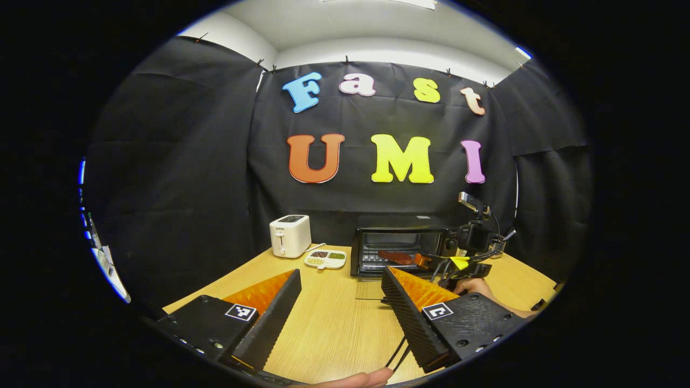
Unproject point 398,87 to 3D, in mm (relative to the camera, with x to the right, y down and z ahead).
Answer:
(342, -782, 833)

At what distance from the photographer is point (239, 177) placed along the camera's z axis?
0.766m

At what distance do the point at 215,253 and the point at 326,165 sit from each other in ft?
2.493

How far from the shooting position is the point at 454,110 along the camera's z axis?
0.800 m

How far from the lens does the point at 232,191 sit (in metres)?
0.728

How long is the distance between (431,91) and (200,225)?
154.1 centimetres

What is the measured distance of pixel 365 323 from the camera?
0.284 meters

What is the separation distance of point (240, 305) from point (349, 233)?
2.658ft

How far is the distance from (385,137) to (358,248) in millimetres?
676

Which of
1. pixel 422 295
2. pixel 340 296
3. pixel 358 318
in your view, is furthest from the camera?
pixel 340 296

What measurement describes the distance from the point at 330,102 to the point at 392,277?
1.022 meters

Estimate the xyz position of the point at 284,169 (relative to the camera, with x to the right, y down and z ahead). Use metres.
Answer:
(-0.310, -0.165, 0.863)

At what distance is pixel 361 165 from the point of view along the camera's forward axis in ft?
2.825

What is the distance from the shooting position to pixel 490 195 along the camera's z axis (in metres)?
0.770

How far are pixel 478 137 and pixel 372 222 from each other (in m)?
0.939

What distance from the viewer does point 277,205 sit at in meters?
0.873

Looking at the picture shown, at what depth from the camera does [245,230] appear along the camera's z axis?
2.658 ft

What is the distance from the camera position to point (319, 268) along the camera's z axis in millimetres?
545

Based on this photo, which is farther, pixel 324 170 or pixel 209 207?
pixel 324 170

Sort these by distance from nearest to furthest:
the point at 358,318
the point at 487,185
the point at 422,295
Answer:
the point at 422,295
the point at 358,318
the point at 487,185

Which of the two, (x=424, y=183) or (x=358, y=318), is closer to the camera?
(x=358, y=318)

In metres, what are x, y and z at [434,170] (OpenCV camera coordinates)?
(0.491, -0.166, 0.832)

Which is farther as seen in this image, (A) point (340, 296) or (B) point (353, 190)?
(B) point (353, 190)
